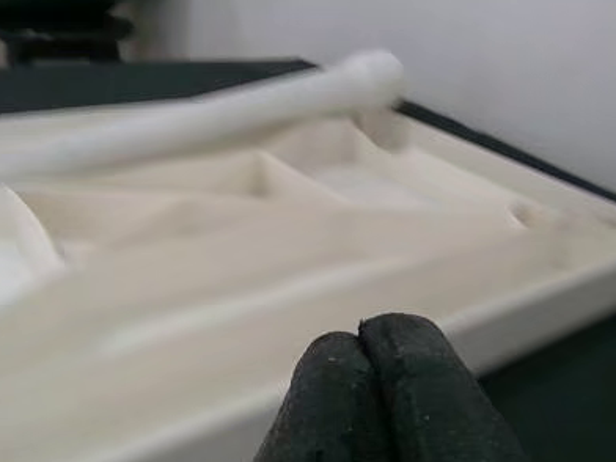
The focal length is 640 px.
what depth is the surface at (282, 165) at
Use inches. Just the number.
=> 18
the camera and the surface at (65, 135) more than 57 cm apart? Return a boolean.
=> false
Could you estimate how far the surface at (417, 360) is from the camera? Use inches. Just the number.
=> 3
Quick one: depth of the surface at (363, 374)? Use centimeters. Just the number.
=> 8
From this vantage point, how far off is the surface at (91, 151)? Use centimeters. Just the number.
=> 44
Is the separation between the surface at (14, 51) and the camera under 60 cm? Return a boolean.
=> false
